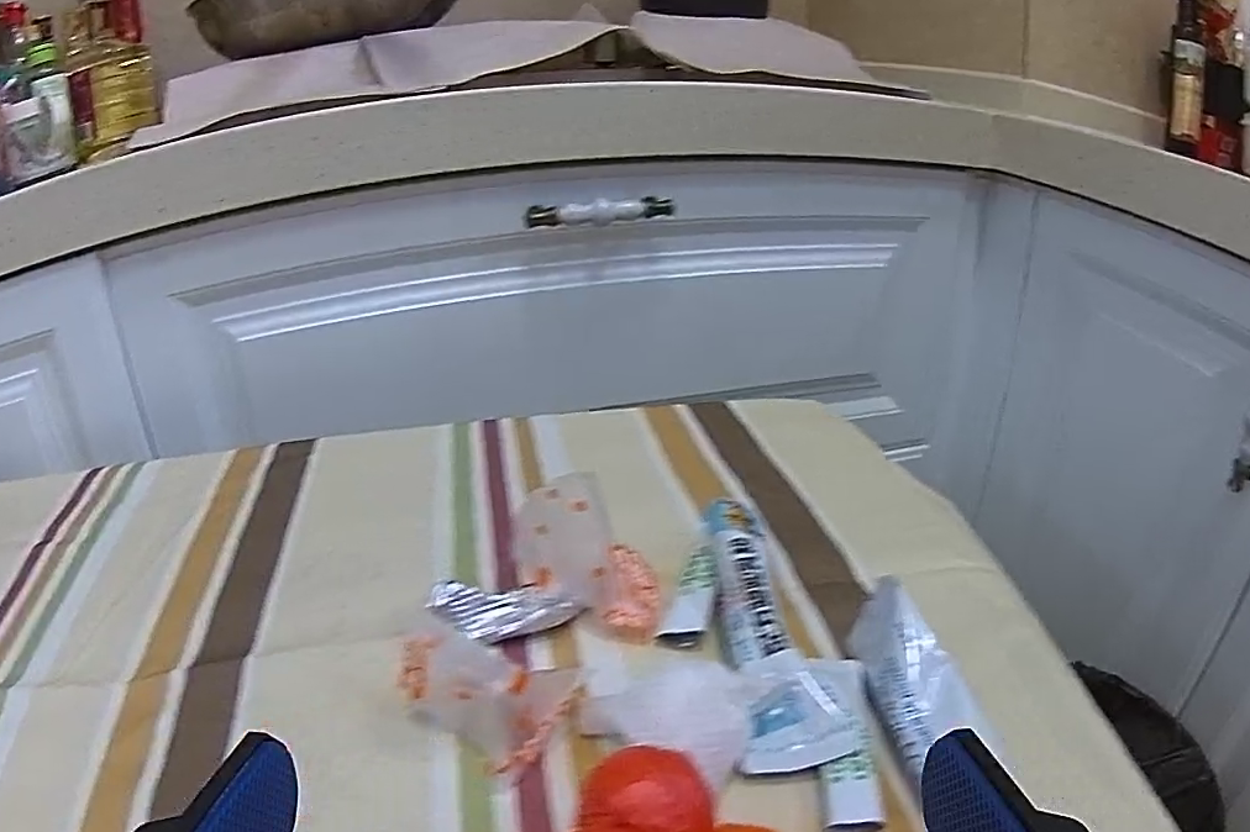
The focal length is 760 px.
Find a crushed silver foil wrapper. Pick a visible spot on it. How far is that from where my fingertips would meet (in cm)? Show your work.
Where the fingertips would meet: at (610, 727), depth ~ 13.1 cm
Crushed silver foil wrapper: at (482, 614), depth ~ 31.4 cm
Ahead = object depth - fingertip depth = 31.4 - 13.1 = 18.3 cm
Right of the fingertips ~ -5.4 cm
Down from the fingertips ~ 0.1 cm
Distance = sqrt(ahead**2 + right**2 + down**2) = sqrt(18.3**2 + (-5.4)**2 + 0.1**2) = 19.1 cm
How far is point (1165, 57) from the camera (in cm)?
62.6
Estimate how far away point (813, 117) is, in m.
0.544
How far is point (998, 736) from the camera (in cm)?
26.2
